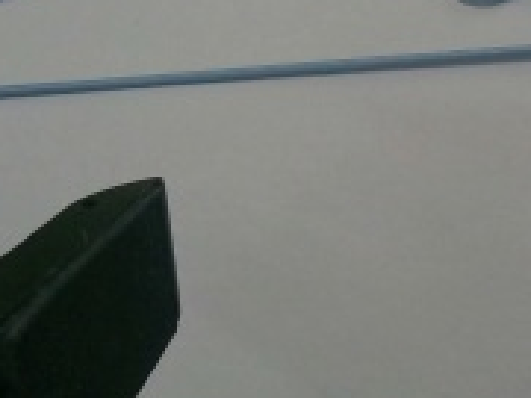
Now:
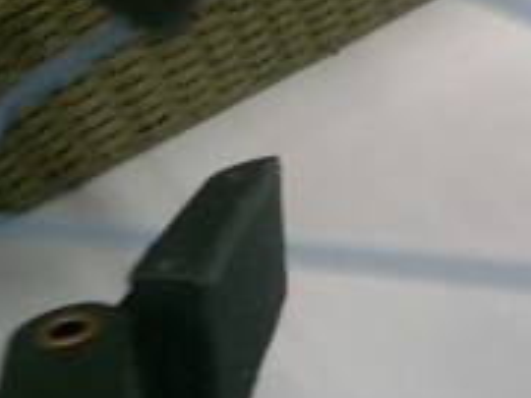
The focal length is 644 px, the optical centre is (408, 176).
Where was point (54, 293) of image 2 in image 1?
out of view
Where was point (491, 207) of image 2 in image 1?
out of view
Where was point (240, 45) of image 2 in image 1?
out of view
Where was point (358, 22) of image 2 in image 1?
out of view
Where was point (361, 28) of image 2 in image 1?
out of view
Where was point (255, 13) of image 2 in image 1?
out of view
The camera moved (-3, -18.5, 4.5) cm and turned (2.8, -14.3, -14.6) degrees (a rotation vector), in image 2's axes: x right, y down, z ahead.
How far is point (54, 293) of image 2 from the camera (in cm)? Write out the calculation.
Same point in image 1: out of view, so can't triangulate
Depth: about 32.6 cm
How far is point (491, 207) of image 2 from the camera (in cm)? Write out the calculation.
Same point in image 1: out of view, so can't triangulate
Depth: about 33.9 cm
